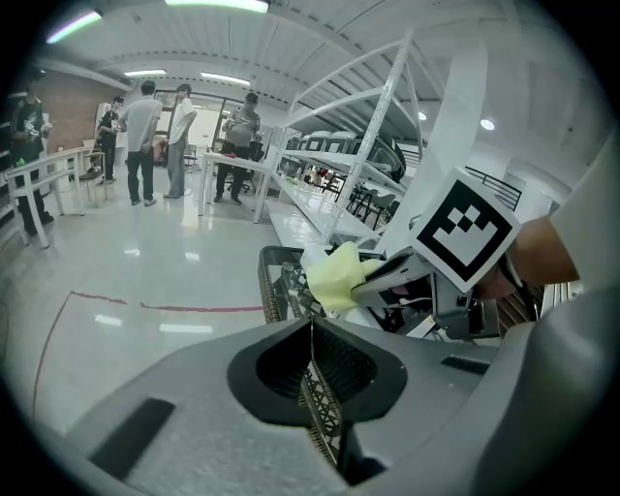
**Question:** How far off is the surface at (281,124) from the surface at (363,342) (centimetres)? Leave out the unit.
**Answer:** 562.0

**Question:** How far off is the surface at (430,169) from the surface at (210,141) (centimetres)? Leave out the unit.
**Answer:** 557.9

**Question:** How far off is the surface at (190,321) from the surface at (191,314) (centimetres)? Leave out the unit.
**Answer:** 4.6

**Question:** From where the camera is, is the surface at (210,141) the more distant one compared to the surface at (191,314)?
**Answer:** Yep

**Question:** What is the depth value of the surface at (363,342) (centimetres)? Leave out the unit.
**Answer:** 6.7

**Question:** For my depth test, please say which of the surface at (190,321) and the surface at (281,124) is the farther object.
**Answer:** surface at (281,124)

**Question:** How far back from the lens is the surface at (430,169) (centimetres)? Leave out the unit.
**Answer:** 69.3

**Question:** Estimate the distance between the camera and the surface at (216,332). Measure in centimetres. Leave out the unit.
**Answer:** 66.3

